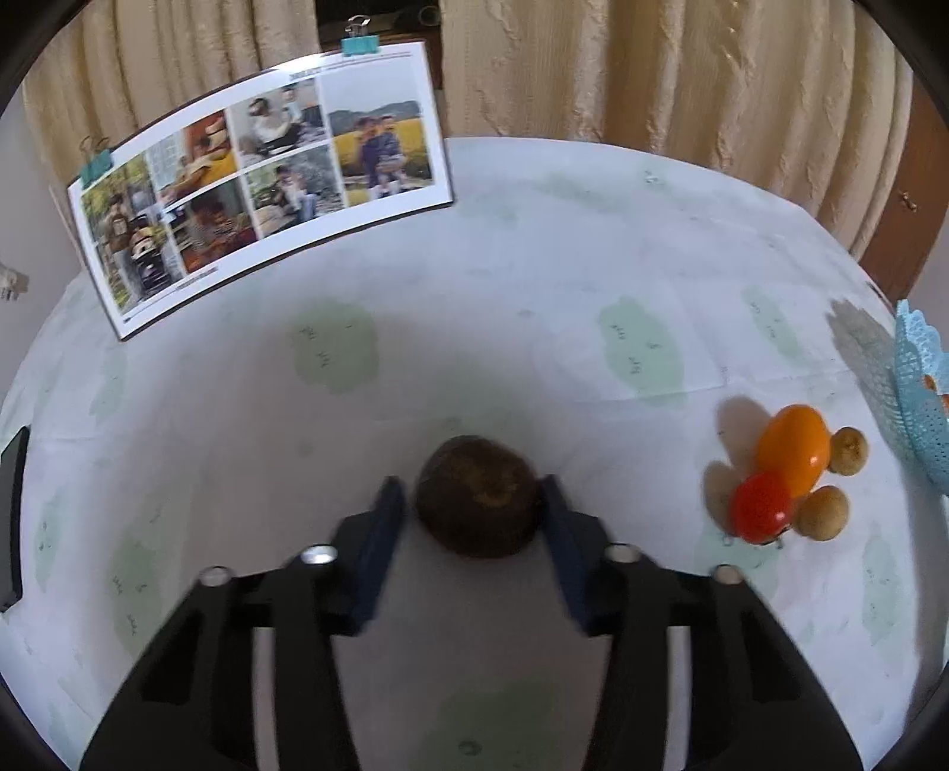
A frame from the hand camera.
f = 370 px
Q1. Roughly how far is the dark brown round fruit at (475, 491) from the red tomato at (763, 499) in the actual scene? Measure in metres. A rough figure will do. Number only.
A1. 0.11

